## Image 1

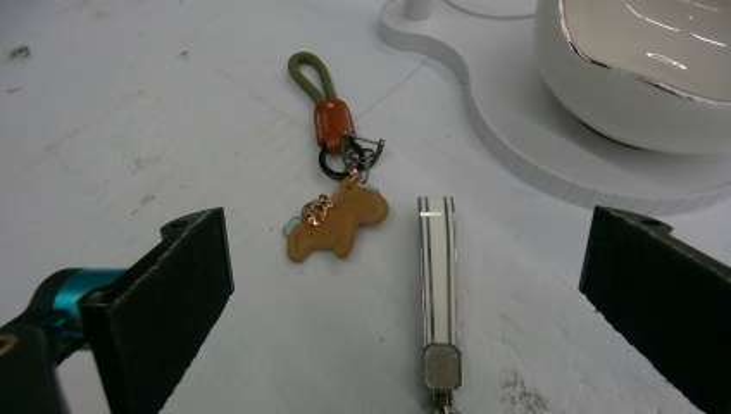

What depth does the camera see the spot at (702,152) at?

Approx. 6.6 inches

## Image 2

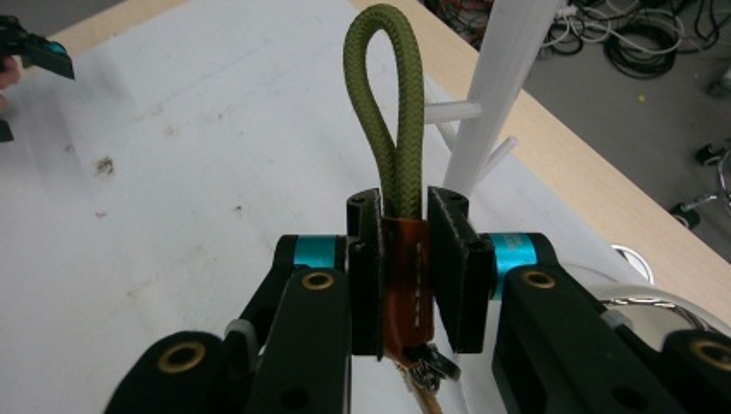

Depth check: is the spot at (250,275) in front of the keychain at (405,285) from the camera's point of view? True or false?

False

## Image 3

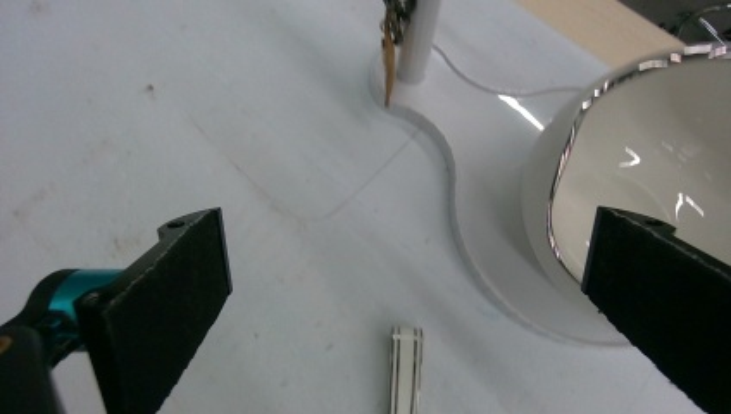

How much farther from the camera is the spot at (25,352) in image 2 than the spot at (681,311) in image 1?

9.6 inches

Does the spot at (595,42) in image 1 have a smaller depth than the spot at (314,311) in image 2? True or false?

False

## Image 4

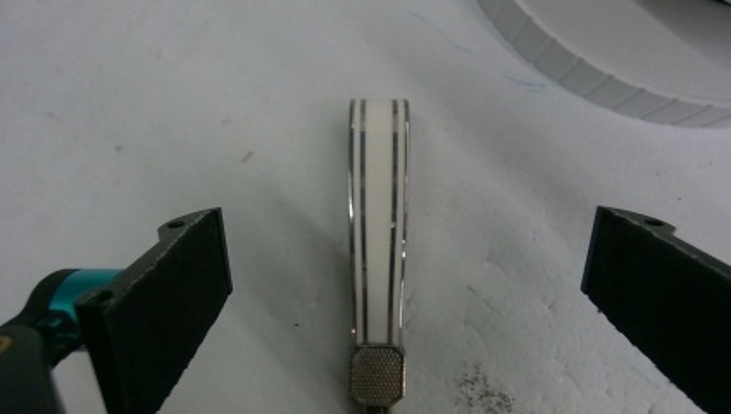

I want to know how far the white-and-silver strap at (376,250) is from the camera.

Approx. 4.4 inches

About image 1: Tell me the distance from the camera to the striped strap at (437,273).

Approx. 7.0 inches

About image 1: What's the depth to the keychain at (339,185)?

Approx. 8.5 inches

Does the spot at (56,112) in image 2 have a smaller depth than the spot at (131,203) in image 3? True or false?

False

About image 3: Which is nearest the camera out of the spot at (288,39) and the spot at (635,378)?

The spot at (635,378)

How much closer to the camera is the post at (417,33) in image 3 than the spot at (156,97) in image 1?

2.3 inches

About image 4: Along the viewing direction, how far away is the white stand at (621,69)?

Approx. 4.5 inches

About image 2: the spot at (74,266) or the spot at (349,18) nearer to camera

The spot at (74,266)

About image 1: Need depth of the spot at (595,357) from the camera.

Approx. 6.2 inches

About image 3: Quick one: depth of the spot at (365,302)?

Approx. 9.0 inches

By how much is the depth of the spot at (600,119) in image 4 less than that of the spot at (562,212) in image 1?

2.8 inches

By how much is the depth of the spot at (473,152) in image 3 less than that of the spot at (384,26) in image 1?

1.6 inches

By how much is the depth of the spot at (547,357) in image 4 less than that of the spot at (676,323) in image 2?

3.5 inches

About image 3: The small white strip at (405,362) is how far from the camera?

Approx. 8.6 inches

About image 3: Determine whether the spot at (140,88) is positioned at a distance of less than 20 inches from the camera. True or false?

True

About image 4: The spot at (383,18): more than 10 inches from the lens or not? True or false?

False

